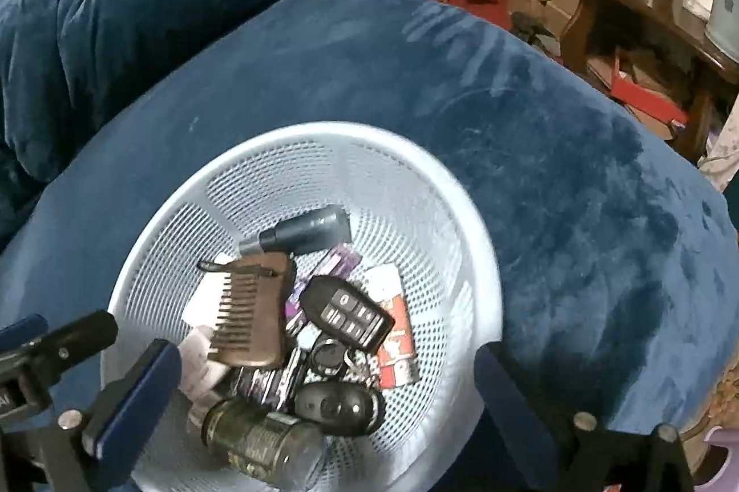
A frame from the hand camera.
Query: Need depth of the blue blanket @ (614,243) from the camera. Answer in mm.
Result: 178 mm
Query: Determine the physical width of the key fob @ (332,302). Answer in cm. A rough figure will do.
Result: 3 cm
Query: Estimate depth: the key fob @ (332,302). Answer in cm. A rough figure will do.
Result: 22 cm
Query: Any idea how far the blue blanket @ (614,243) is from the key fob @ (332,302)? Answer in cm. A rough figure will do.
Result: 20 cm
